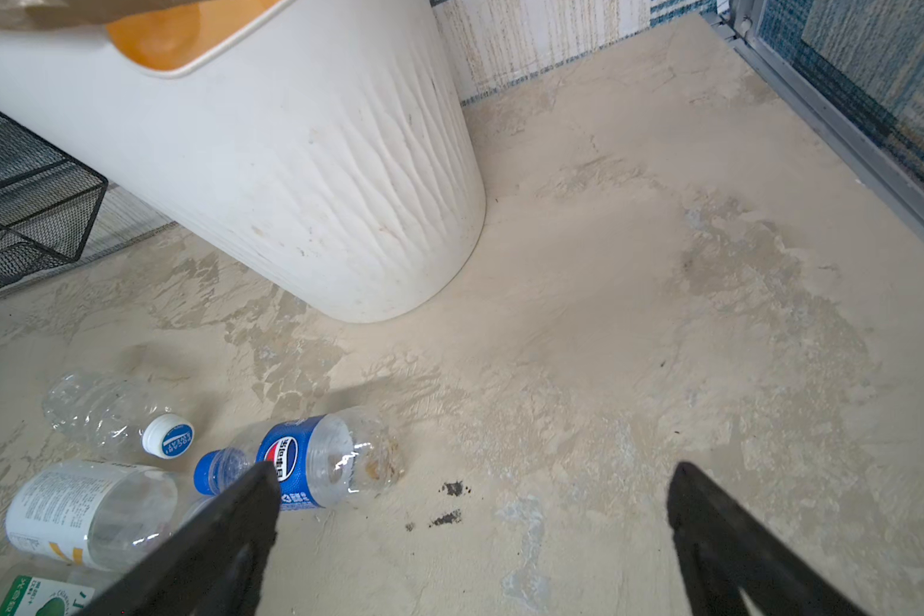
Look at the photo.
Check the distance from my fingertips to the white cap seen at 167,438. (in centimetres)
36.5 centimetres.

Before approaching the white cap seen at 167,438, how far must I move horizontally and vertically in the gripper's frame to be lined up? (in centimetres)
26.2 centimetres left and 18.2 centimetres down.

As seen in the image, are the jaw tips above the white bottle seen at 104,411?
No.

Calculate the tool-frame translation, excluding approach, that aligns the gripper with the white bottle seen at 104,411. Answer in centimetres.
32.6 centimetres left and 17.1 centimetres down.

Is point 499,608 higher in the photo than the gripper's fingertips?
No.

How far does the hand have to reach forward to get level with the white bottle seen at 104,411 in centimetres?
19.4 centimetres.

